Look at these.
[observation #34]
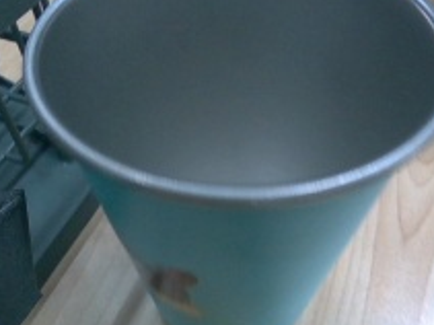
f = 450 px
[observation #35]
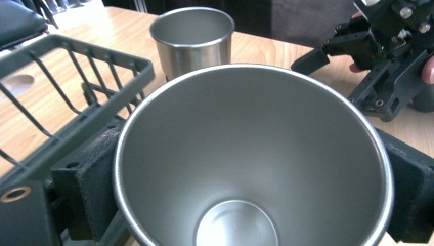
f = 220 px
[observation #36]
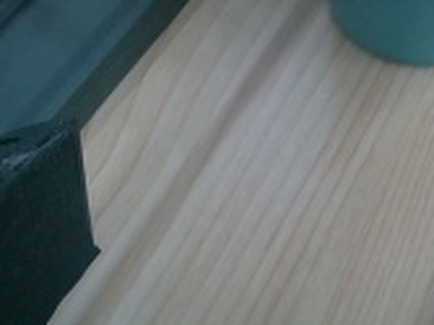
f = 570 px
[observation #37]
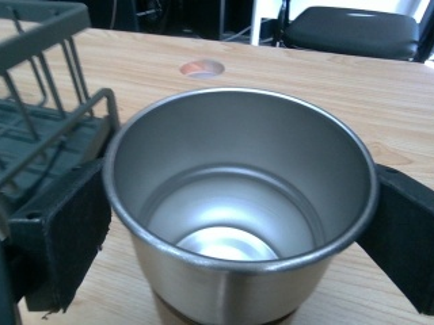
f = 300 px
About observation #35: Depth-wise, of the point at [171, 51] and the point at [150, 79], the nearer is the point at [150, 79].
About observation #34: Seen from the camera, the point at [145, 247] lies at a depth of 96 mm.
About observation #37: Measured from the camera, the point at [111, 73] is 316 mm away.
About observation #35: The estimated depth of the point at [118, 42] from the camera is 354 mm.
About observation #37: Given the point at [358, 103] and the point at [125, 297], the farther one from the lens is the point at [358, 103].
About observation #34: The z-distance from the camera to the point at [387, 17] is 104 mm.
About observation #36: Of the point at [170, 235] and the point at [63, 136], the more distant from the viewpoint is the point at [170, 235].
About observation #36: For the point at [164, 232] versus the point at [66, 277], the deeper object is the point at [164, 232].
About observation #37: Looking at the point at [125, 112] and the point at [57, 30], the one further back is the point at [125, 112].
